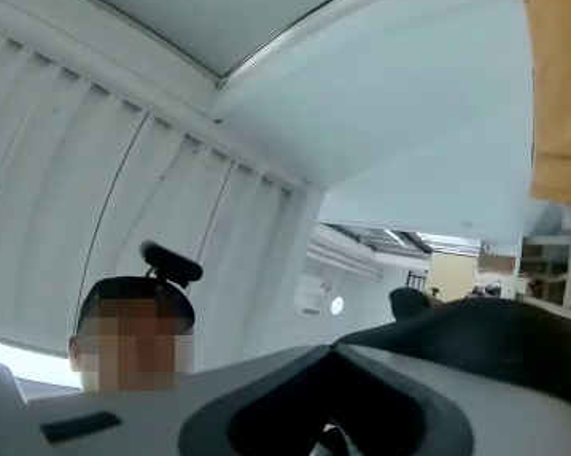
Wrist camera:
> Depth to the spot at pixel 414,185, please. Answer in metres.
The camera is 1.454 metres from the spot at pixel 414,185.
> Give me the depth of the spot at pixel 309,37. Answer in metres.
It's about 0.699 metres away.
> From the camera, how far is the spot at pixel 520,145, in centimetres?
It's 68.1 centimetres away.
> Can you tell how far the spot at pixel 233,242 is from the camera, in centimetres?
Roughly 196.8 centimetres from the viewpoint.
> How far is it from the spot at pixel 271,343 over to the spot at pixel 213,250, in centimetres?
approx 96.3 centimetres
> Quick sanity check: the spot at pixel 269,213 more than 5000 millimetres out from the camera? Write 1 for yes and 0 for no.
0
